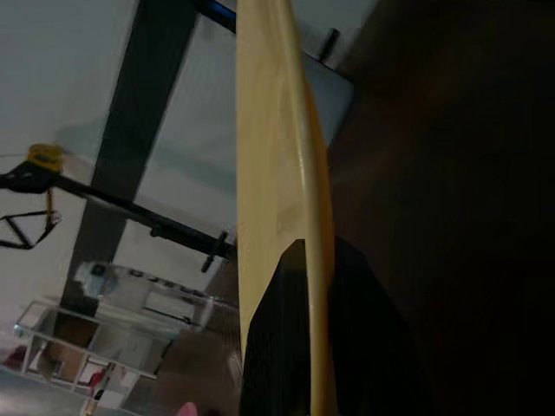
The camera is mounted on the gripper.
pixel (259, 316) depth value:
7.3 centimeters
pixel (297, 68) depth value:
7.6 centimeters
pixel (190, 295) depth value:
67.1 centimeters
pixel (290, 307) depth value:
6.9 centimeters
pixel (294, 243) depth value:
8.2 centimeters
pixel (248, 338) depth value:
7.3 centimeters
